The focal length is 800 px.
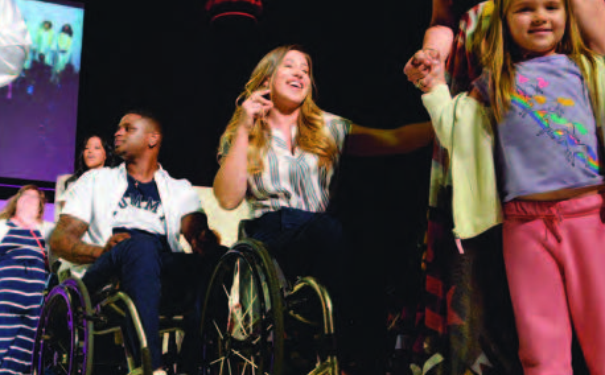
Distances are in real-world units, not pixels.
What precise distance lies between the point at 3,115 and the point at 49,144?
47 cm

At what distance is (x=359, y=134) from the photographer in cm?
254

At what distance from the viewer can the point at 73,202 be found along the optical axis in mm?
3148

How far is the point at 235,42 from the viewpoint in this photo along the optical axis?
222 inches

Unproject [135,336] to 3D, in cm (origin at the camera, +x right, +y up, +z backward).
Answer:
(-55, -49, -263)

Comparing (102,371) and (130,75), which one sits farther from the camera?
(130,75)

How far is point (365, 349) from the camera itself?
2.27 m

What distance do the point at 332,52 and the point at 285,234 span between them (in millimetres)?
1701

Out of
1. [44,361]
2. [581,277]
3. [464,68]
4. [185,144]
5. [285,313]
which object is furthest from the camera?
[185,144]

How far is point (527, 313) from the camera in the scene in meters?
1.42

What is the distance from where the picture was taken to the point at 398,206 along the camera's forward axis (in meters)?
2.45

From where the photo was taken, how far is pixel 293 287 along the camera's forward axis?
7.43 feet

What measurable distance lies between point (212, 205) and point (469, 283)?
3.84 meters

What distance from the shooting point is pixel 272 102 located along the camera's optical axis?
261cm

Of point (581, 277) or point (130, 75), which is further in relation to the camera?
point (130, 75)

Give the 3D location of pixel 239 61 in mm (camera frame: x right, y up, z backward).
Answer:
(-451, 908, -5668)

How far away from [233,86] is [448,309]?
429 centimetres

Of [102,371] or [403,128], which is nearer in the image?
[403,128]

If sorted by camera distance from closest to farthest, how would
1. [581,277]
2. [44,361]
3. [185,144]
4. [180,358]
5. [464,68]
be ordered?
1. [581,277]
2. [464,68]
3. [180,358]
4. [44,361]
5. [185,144]

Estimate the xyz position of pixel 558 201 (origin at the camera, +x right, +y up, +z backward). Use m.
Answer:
(0.45, -0.02, -1.45)

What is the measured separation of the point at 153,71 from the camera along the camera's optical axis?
654 cm

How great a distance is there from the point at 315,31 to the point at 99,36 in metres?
2.57

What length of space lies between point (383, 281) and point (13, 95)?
513 centimetres
